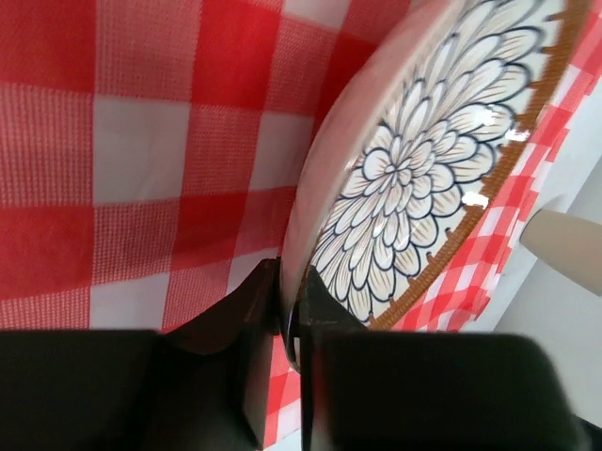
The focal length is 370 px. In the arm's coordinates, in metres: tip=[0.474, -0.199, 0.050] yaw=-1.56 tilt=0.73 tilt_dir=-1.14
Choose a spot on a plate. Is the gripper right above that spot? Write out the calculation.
Plate: at (423, 136)
Where the gripper would land: (252, 241)
Error right in the picture ≈ 0.098 m
Error up in the picture ≈ 0.030 m
Picture right, in the arm's axes = (cos(yaw), sin(yaw)) = (cos(-1.56), sin(-1.56)) = (0.011, -1.000)
Picture up, in the arm's axes = (-sin(yaw), cos(yaw)) = (1.000, 0.011)
Move = error right × picture right + error up × picture up = 0.098 × (0.011, -1.000) + 0.030 × (1.000, 0.011) = (0.031, -0.098) m
Target = tip + move = (0.474, -0.199) + (0.031, -0.098) = (0.505, -0.297) m
Length of the move = √(0.031² + (-0.098)²) = 0.103 m
Lined up (within 0.02 m)? 0.103 ≥ 0.02, so no
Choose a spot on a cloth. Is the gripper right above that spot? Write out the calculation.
Cloth: at (160, 119)
Where the gripper would land: (252, 241)
Error right in the picture ≈ -0.030 m
Error up in the picture ≈ 0.062 m
Picture right, in the arm's axes = (cos(yaw), sin(yaw)) = (cos(-1.56), sin(-1.56)) = (0.011, -1.000)
Picture up, in the arm's axes = (-sin(yaw), cos(yaw)) = (1.000, 0.011)
Move = error right × picture right + error up × picture up = -0.030 × (0.011, -1.000) + 0.062 × (1.000, 0.011) = (0.062, 0.031) m
Target = tip + move = (0.474, -0.199) + (0.062, 0.031) = (0.536, -0.168) m
Length of the move = √(0.062² + 0.031²) = 0.069 m
Lined up (within 0.02 m)? 0.069 ≥ 0.02, so no
